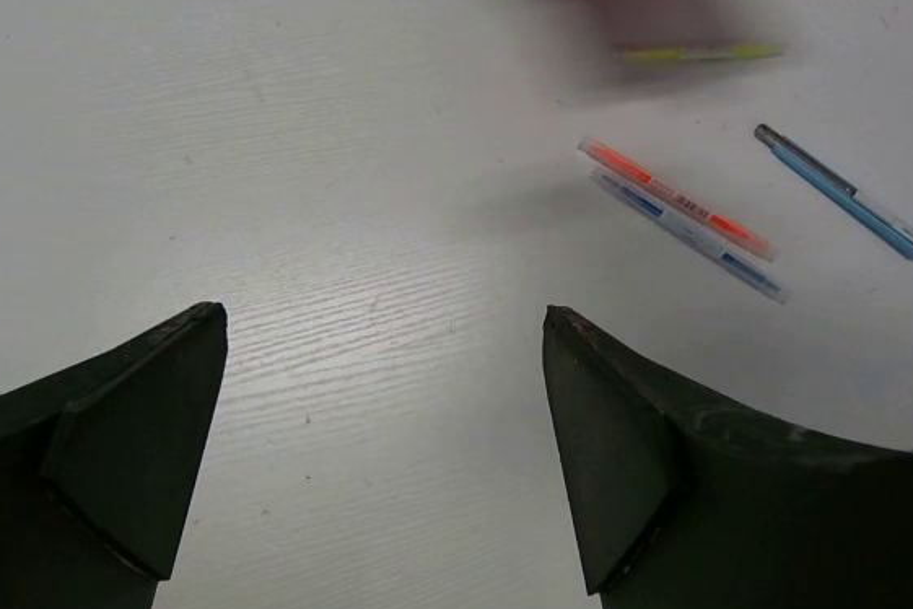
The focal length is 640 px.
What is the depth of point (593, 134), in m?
0.448
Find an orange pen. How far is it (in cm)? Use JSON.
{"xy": [596, 150], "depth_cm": 44.2}
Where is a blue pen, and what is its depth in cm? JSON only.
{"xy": [895, 232], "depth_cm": 45.4}
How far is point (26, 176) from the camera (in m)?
0.373
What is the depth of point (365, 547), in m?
0.327
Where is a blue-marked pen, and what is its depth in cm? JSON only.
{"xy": [668, 217], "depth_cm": 43.0}
